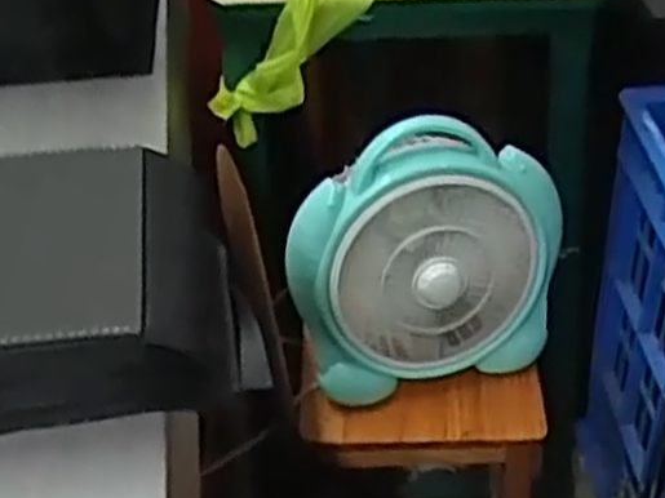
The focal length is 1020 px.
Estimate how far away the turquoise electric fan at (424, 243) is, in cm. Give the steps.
Endpoints: (424, 114), (424, 380)
Physical size ≈ 23.0 cm
Size in the image = 380 - 114 = 266 px
Depth = focal length × physical size / size in the image = 1020 × 23.0 / 266 = 88.2 cm
